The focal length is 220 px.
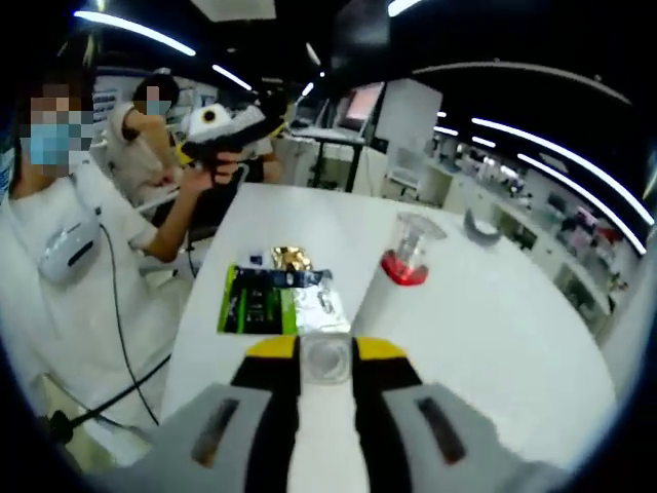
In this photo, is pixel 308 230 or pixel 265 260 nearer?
pixel 265 260

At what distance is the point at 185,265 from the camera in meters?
0.510

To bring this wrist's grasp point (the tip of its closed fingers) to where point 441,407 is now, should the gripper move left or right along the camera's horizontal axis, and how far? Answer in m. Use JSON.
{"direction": "right", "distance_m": 0.026}

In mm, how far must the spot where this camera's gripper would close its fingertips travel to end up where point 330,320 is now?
136

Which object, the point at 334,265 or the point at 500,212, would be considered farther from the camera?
the point at 500,212

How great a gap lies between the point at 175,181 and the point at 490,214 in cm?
285.6

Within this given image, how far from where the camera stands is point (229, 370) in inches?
6.89

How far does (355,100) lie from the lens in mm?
783

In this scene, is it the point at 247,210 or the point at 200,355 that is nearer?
the point at 200,355

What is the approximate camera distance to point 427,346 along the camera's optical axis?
0.248 m

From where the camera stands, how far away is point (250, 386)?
65mm

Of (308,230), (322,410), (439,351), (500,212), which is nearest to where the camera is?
(322,410)

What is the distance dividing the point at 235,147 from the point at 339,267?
0.262 metres

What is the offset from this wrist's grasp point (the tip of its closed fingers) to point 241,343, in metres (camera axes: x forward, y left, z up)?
(0.078, 0.105, -0.054)

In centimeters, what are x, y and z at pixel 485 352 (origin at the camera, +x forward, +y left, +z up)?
(24.3, -25.3, -17.4)

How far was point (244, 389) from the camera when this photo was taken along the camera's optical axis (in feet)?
0.205

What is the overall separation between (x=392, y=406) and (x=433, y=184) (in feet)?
11.572

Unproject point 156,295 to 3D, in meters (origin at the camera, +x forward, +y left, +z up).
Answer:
(0.353, 0.372, -0.112)

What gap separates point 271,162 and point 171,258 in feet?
4.104

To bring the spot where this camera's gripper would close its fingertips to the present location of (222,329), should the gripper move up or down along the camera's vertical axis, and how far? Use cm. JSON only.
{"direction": "down", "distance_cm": 4.2}

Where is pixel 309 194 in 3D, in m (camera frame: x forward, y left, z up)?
(0.624, 0.051, 0.146)

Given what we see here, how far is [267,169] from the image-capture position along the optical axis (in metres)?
1.542

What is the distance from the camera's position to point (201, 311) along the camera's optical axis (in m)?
0.223

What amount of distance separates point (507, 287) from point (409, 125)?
4697mm

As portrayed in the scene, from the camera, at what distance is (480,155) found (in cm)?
388.5

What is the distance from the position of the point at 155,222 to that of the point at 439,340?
923 millimetres

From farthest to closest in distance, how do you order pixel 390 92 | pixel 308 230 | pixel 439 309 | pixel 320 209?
pixel 390 92, pixel 320 209, pixel 308 230, pixel 439 309
